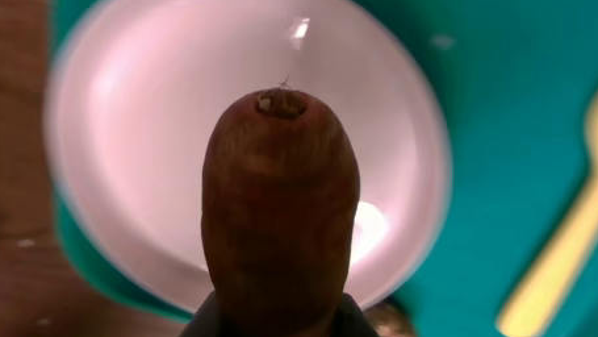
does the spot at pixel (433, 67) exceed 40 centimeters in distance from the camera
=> no
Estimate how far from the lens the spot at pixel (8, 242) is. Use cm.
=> approximately 27.4 centimeters
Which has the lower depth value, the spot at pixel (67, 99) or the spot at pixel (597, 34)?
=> the spot at pixel (597, 34)
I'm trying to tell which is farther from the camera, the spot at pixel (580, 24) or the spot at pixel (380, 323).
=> the spot at pixel (380, 323)
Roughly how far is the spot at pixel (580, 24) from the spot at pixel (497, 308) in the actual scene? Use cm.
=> approximately 14.8 centimeters
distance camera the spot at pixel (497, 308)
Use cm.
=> approximately 23.5 centimeters
